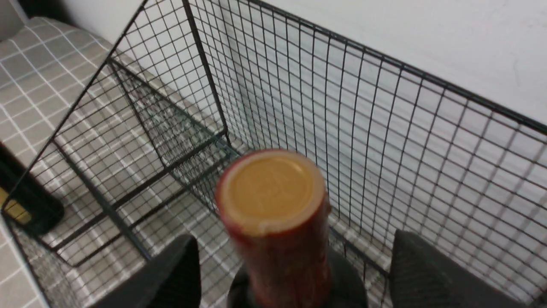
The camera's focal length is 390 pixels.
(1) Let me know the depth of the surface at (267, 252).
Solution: 10.1 centimetres
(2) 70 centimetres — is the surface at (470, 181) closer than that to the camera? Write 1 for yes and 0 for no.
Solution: 1
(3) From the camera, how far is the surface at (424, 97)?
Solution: 25.5 centimetres
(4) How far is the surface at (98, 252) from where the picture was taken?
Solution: 45.5 centimetres
